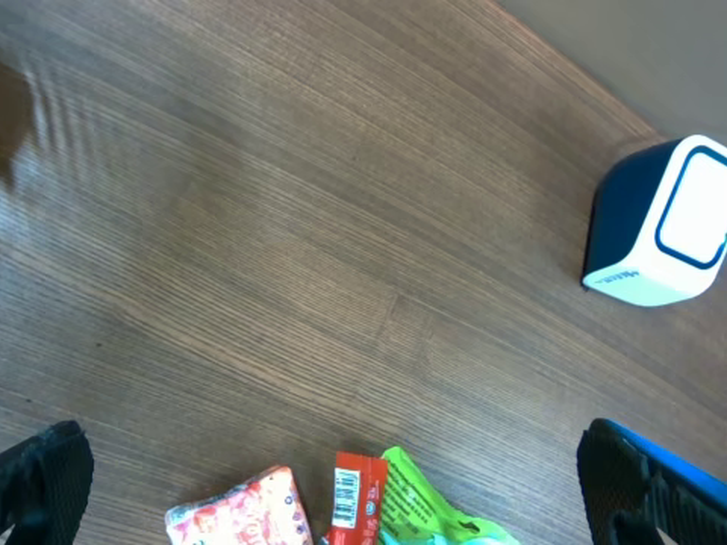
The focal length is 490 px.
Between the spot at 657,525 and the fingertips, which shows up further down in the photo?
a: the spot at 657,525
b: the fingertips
a
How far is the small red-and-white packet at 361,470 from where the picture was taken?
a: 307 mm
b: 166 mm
a
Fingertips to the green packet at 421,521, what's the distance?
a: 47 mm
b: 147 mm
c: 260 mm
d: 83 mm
c
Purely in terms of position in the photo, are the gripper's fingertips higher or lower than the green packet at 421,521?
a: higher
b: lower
a
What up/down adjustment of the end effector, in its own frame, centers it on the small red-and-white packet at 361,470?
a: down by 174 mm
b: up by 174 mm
a
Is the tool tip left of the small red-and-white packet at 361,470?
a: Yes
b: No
a
